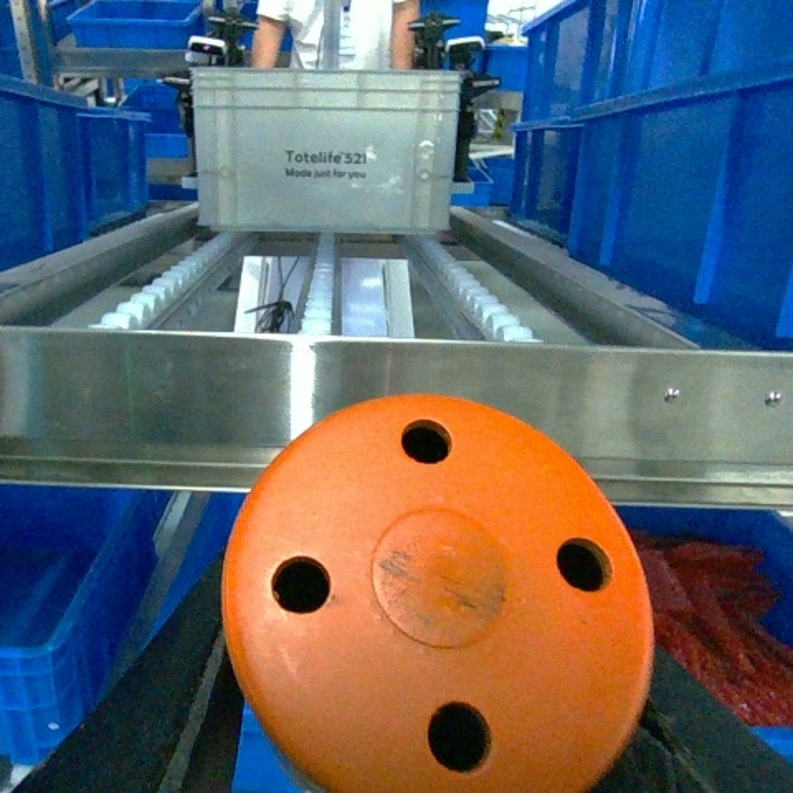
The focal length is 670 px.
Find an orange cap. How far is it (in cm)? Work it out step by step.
Position in the image: (436, 587)
Edges: (223, 594), (646, 594)
Span in the image = 646 - 223 = 423 px
Real span ≈ 4.3 cm
Depth = focal length · real span / span in the image = 670 · 4.3 / 423 = 6.8 cm
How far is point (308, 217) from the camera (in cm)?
98.7
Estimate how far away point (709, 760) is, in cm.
6.2
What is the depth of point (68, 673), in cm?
70.4
